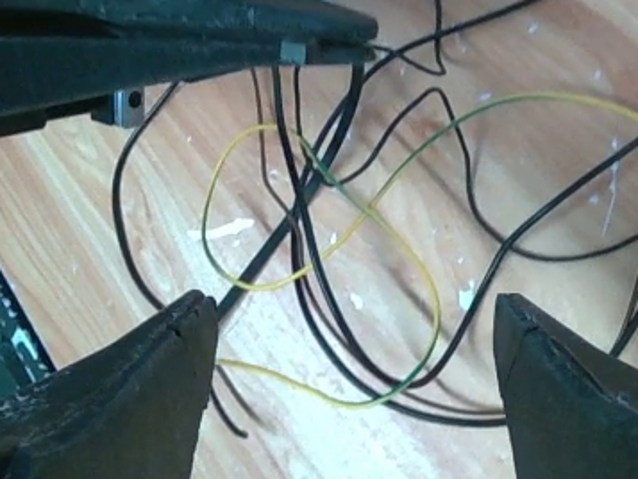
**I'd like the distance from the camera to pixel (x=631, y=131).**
Approximately 22.6 cm.

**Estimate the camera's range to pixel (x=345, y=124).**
Approximately 27.6 cm.

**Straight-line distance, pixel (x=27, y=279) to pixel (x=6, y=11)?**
Approximately 21.4 cm.

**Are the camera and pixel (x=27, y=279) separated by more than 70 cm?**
Nope.

